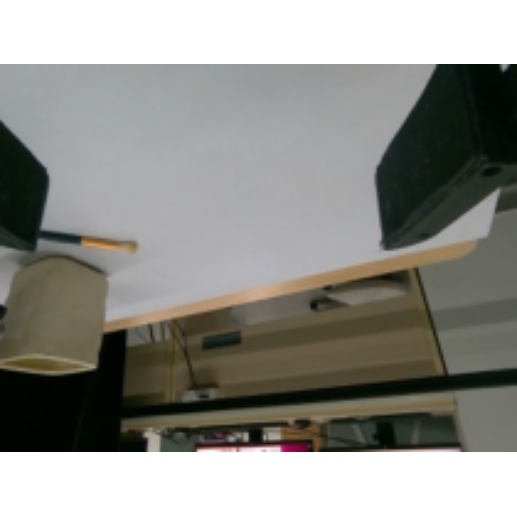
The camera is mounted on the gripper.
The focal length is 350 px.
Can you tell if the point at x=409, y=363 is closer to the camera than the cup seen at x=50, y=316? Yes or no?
no
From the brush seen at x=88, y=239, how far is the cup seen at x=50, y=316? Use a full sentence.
The distance from the brush seen at x=88, y=239 to the cup seen at x=50, y=316 is 0.082 metres.
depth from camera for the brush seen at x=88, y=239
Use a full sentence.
Seen from the camera, the brush seen at x=88, y=239 lies at a depth of 0.337 metres.
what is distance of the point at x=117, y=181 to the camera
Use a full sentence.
From where the picture was taken, the point at x=117, y=181 is about 0.269 metres away.
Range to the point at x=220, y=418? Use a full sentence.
From the lens, the point at x=220, y=418 is about 1.335 metres away.
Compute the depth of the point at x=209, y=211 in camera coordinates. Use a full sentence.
Along the camera's viewing axis, the point at x=209, y=211 is 0.313 metres out.
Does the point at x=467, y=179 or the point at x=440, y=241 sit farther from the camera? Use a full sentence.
Checking the point at x=467, y=179 against the point at x=440, y=241, the farther from the camera turns out to be the point at x=440, y=241.
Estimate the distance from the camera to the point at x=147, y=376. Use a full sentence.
The point at x=147, y=376 sits 1.755 metres from the camera.
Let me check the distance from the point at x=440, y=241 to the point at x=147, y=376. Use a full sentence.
distance from the point at x=440, y=241 to the point at x=147, y=376 is roughly 1.683 metres
